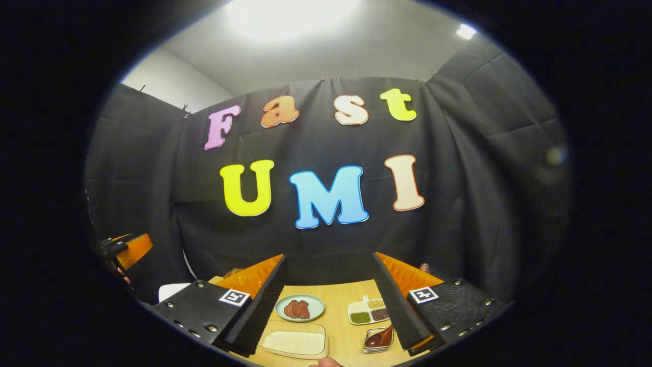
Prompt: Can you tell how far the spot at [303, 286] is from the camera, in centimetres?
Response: Estimated at 66.2 centimetres.

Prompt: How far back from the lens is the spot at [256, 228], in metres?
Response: 0.746 metres or so.

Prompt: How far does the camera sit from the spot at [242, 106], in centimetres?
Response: 84.4 centimetres or so.

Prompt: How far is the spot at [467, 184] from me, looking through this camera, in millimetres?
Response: That's 628 millimetres.

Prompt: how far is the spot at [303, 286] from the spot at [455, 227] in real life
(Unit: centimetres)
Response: Around 85.9 centimetres, point to point.

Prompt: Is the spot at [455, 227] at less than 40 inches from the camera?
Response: Yep

